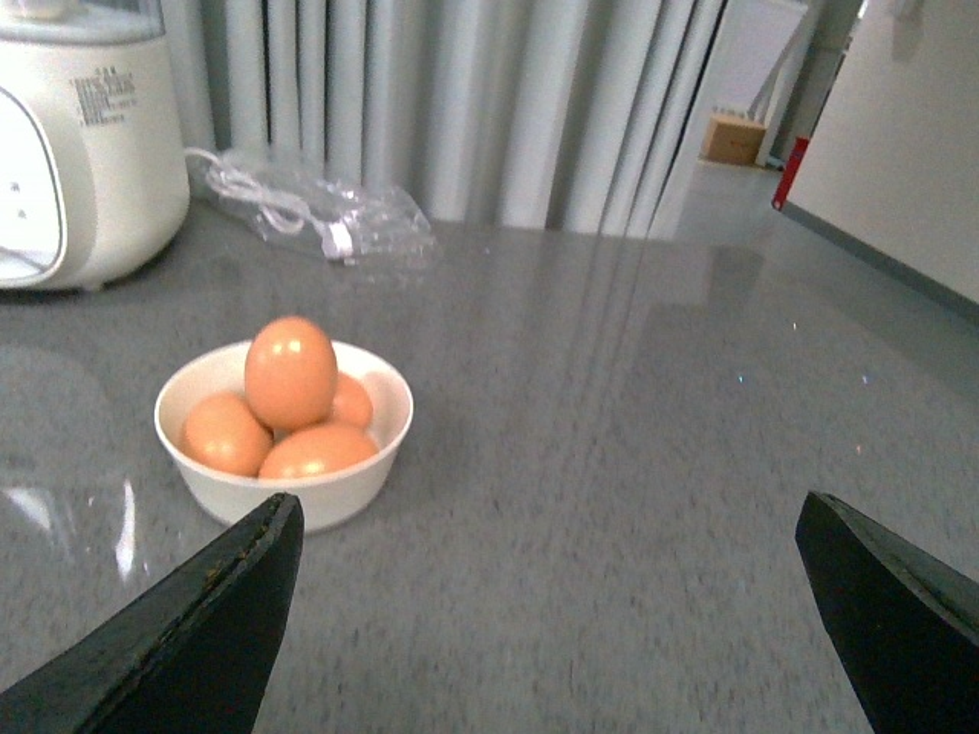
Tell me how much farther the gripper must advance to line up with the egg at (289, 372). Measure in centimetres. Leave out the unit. 16.2
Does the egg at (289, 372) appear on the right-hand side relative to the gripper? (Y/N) N
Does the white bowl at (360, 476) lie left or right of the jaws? left
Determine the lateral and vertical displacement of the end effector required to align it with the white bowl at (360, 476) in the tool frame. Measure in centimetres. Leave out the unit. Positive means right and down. -6.6, 10.2
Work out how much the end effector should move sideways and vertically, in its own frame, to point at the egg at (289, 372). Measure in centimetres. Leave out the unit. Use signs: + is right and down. -9.9, 6.7
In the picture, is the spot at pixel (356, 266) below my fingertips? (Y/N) N
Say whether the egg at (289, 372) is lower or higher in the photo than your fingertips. higher
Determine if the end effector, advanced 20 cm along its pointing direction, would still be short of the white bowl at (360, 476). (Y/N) N
